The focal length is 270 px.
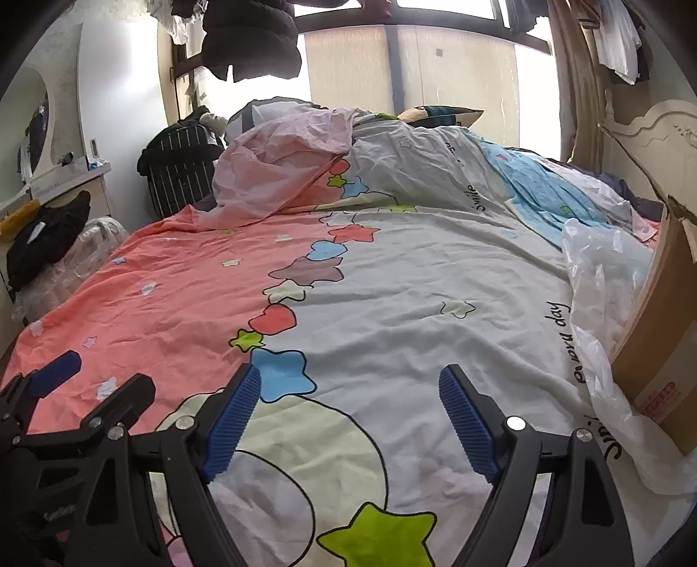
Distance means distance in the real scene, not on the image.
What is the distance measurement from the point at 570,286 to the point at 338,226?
0.378m

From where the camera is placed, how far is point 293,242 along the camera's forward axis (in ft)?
1.340

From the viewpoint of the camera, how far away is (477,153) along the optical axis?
0.529 meters

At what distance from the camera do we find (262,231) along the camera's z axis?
1.476ft

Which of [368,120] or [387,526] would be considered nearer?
[387,526]

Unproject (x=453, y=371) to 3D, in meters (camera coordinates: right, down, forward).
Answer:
(0.043, 0.031, 0.103)

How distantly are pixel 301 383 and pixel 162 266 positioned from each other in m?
0.394

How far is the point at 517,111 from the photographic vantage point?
99.5cm

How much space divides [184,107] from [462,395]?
73.55 inches

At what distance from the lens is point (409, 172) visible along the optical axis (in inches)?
19.61

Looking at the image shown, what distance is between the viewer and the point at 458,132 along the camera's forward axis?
0.552 metres

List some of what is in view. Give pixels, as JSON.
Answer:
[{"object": "crumpled clear plastic bag", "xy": [601, 288]}, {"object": "cardboard box", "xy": [658, 332]}]

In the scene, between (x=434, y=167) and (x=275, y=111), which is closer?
(x=434, y=167)

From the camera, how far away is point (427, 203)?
49.9 cm

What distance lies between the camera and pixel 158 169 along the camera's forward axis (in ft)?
2.383

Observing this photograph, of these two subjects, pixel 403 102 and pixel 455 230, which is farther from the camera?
pixel 403 102

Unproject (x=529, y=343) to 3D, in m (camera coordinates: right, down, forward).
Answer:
(0.154, 0.038, 0.190)

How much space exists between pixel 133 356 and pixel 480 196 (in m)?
0.640
